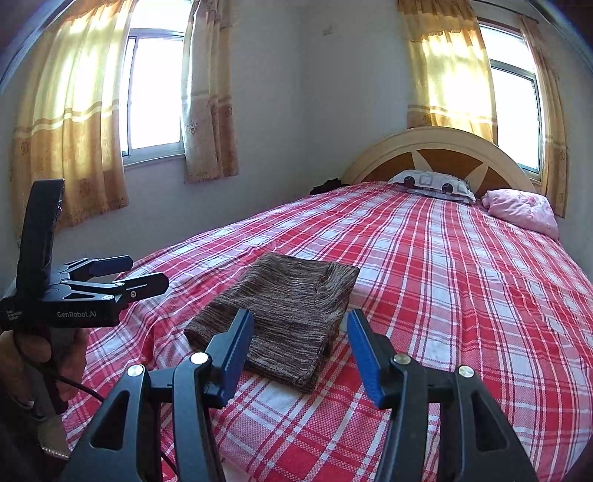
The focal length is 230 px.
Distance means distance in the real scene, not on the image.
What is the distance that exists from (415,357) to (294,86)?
8.122 ft

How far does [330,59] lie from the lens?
65.17 inches

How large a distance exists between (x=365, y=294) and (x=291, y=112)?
216.4 cm

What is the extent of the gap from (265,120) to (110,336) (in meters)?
1.94

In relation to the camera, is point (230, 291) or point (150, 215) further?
point (150, 215)

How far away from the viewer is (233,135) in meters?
1.44

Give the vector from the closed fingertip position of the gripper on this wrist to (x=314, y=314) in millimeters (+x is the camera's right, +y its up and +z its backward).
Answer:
(21, -49, -191)

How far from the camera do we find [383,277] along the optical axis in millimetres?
470

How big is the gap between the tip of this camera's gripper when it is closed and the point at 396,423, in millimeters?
89

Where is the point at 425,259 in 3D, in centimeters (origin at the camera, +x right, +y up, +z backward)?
(33.4, -1.2, -53.4)

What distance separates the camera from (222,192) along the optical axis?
1601 millimetres

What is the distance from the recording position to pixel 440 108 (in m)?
1.31

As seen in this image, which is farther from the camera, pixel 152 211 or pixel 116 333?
pixel 152 211

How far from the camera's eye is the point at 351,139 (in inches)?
75.57

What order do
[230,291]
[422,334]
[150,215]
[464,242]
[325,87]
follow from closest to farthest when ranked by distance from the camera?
[422,334] → [230,291] → [464,242] → [150,215] → [325,87]

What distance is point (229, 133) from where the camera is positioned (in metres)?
1.41

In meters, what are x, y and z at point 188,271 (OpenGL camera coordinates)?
(-0.262, -0.040, -0.495)

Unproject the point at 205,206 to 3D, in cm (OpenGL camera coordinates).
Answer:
(-66.9, 34.7, -150.8)

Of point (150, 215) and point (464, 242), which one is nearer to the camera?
point (464, 242)

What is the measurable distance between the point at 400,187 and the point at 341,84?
4.062 ft

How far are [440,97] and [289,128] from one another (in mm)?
1463

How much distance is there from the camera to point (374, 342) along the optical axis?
0.289 ft

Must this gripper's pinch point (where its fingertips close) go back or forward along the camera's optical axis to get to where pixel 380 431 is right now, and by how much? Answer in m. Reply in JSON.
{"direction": "forward", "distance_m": 0.049}

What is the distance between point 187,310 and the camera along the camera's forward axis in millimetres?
373

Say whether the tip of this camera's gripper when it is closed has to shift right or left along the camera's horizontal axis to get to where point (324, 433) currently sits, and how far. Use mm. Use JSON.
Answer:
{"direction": "right", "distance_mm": 26}

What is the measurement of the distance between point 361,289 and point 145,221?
1326 millimetres

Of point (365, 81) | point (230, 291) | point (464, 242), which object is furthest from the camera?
point (365, 81)
